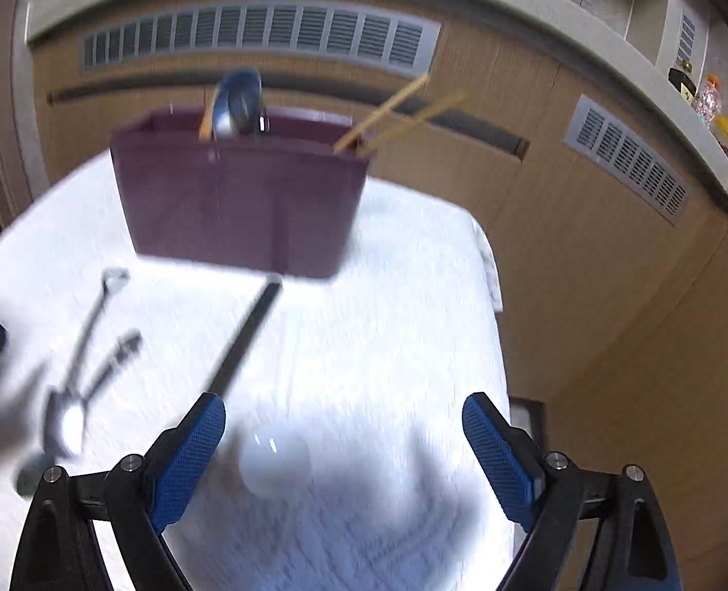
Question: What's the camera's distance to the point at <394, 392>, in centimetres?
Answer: 19.0

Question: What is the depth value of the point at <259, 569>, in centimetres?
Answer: 10.0

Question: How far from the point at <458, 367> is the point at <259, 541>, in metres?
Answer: 0.170

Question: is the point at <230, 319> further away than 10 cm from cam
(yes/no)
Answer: Yes

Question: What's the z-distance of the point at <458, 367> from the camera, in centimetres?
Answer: 21.6

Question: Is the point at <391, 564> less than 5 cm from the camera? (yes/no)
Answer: No

